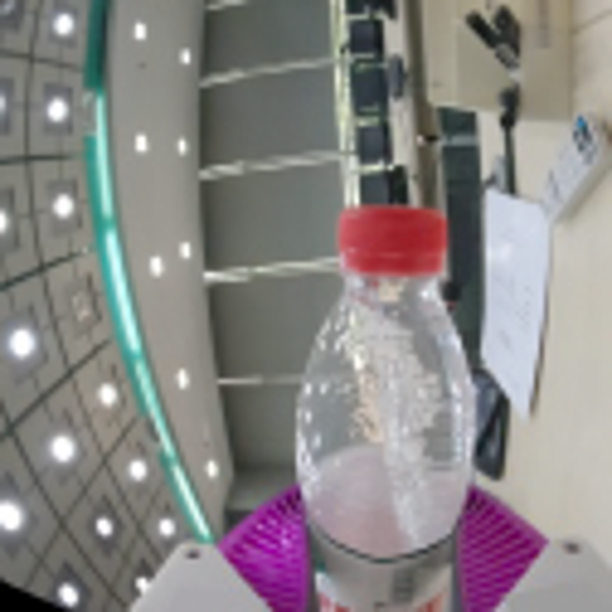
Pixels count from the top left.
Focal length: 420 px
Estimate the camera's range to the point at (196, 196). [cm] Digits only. 519.0
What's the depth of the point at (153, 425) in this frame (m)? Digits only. 3.799
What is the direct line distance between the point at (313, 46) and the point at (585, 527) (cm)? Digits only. 575.8
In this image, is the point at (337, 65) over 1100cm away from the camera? No
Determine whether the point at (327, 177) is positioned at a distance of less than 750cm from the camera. Yes
